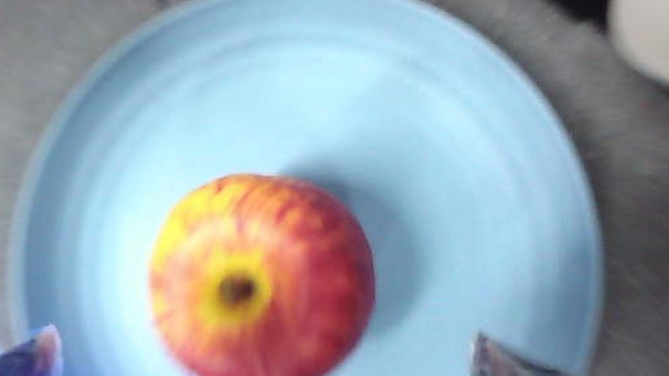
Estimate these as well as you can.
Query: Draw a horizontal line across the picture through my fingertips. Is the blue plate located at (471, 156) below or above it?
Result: above
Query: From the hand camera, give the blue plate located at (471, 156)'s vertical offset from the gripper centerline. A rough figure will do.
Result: 22 millimetres up
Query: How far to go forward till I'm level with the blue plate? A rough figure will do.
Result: approximately 91 millimetres
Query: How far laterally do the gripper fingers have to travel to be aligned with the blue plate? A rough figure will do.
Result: 72 millimetres right
